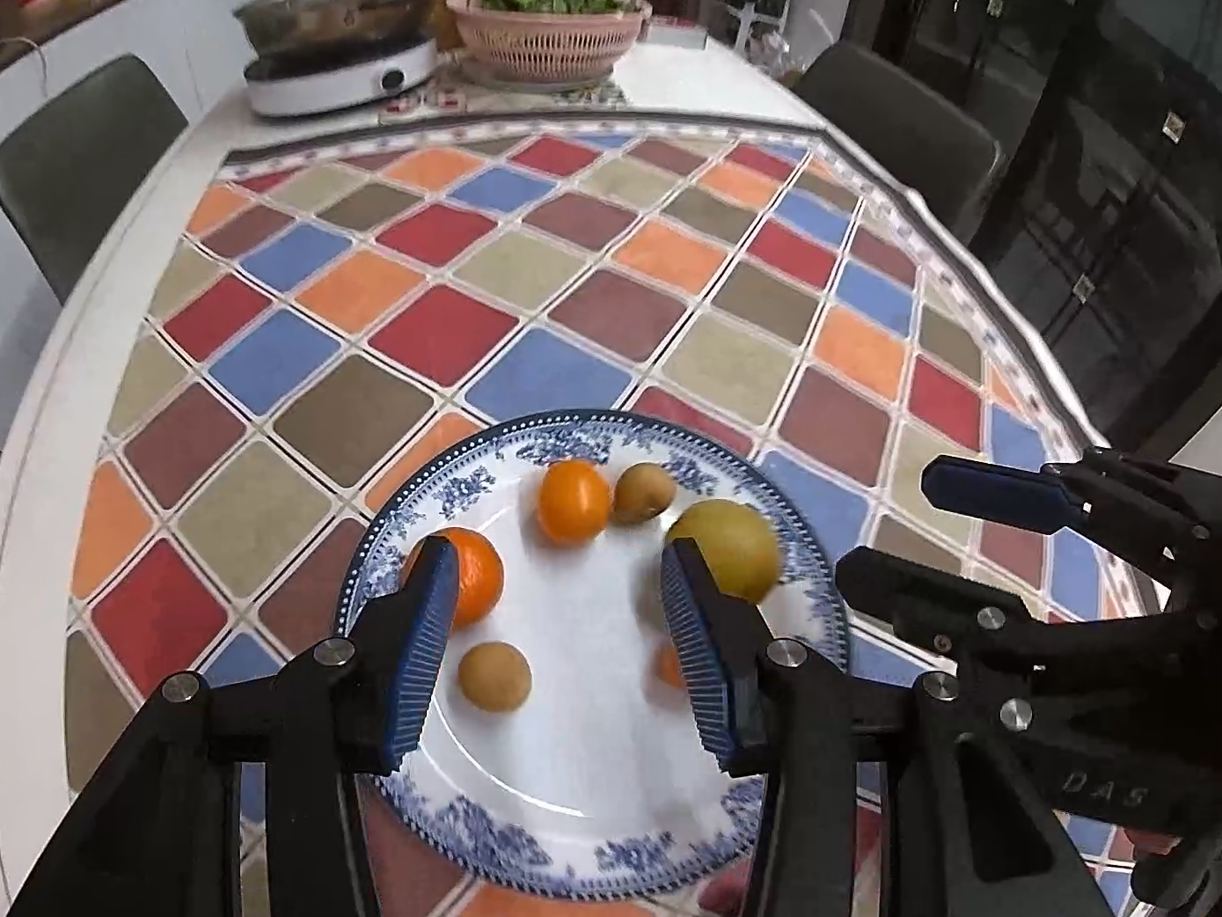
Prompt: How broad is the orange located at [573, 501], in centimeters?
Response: Looks like 3.1 cm.

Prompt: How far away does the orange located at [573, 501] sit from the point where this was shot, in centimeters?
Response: Roughly 22.1 cm from the viewpoint.

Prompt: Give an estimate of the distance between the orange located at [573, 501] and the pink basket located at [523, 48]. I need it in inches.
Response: My estimate is 19.9 in.

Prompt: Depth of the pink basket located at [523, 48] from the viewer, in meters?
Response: It's 0.485 m away.

